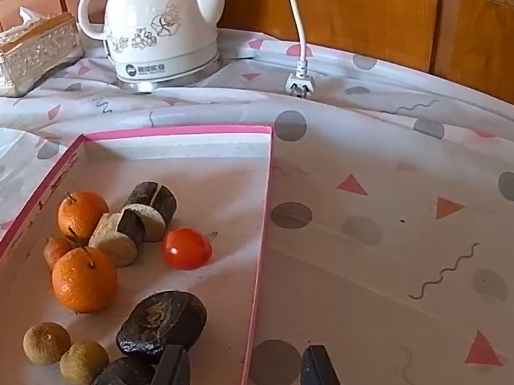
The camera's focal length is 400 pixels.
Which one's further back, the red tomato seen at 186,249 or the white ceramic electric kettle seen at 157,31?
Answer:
The white ceramic electric kettle.
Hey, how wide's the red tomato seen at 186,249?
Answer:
~3.1 centimetres.
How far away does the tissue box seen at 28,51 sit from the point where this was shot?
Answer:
~53.5 centimetres.
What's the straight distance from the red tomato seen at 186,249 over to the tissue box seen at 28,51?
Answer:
~55.0 centimetres.
